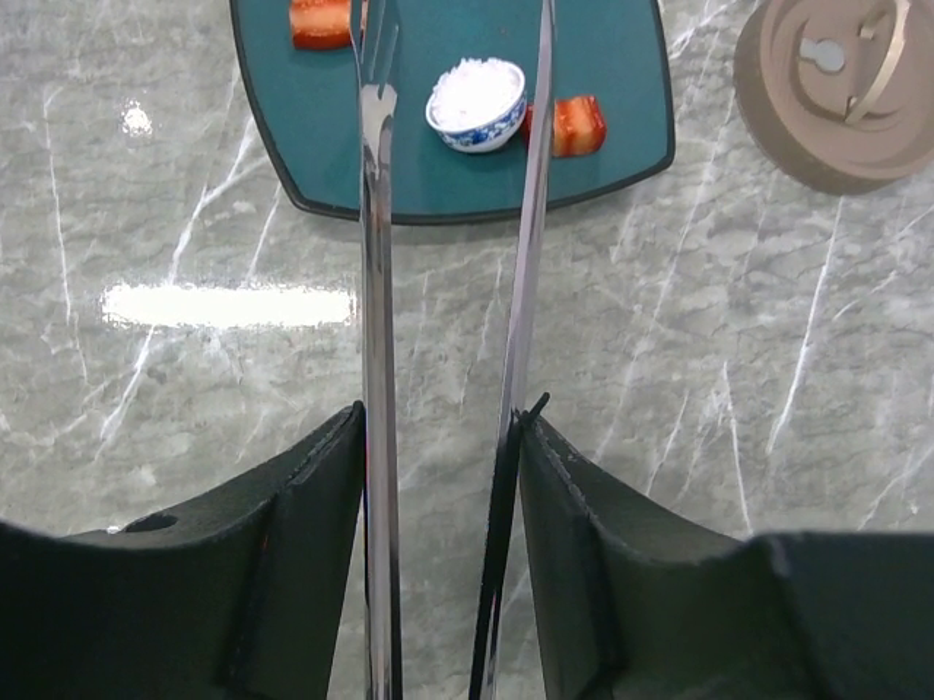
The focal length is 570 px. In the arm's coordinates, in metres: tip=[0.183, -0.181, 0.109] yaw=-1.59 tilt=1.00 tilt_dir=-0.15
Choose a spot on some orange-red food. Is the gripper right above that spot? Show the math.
Orange-red food: pixel (318, 22)
Where the gripper would land: (406, 418)
Offset right in the picture ≈ -0.042 m
Offset up in the picture ≈ 0.164 m
Picture right, in the arm's axes = (cos(yaw), sin(yaw)) = (cos(-1.59), sin(-1.59)) = (-0.019, -1.000)
Picture up, in the arm's axes = (-sin(yaw), cos(yaw)) = (1.000, -0.019)
Move = offset right × picture right + offset up × picture up = -0.042 × (-0.019, -1.000) + 0.164 × (1.000, -0.019) = (0.165, 0.039) m
New position = tip + move = (0.183, -0.181) + (0.165, 0.039) = (0.348, -0.142) m
Distance to move = √(0.165² + 0.039²) = 0.170 m
Lined up (within 0.02 m)? 0.170 ≥ 0.02, so no
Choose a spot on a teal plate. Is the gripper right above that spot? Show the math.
Teal plate: pixel (610, 57)
Where the gripper would land: (406, 418)
Offset right in the picture ≈ 0.088 m
Offset up in the picture ≈ 0.166 m
Picture right, in the arm's axes = (cos(yaw), sin(yaw)) = (cos(-1.59), sin(-1.59)) = (-0.019, -1.000)
Picture up, in the arm's axes = (-sin(yaw), cos(yaw)) = (1.000, -0.019)
Move = offset right × picture right + offset up × picture up = 0.088 × (-0.019, -1.000) + 0.166 × (1.000, -0.019) = (0.164, -0.091) m
New position = tip + move = (0.183, -0.181) + (0.164, -0.091) = (0.347, -0.272) m
Distance to move = √(0.164² + (-0.091)²) = 0.188 m
Lined up (within 0.02 m)? 0.188 ≥ 0.02, so no
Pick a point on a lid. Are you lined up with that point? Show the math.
Lid: pixel (832, 73)
Where the gripper would land: (406, 418)
Offset right in the picture ≈ 0.202 m
Offset up in the picture ≈ 0.170 m
Picture right, in the arm's axes = (cos(yaw), sin(yaw)) = (cos(-1.59), sin(-1.59)) = (-0.019, -1.000)
Picture up, in the arm's axes = (-sin(yaw), cos(yaw)) = (1.000, -0.019)
Move = offset right × picture right + offset up × picture up = 0.202 × (-0.019, -1.000) + 0.170 × (1.000, -0.019) = (0.166, -0.205) m
New position = tip + move = (0.183, -0.181) + (0.166, -0.205) = (0.349, -0.386) m
Distance to move = √(0.166² + (-0.205)²) = 0.264 m
Lined up (within 0.02 m)? 0.264 ≥ 0.02, so no
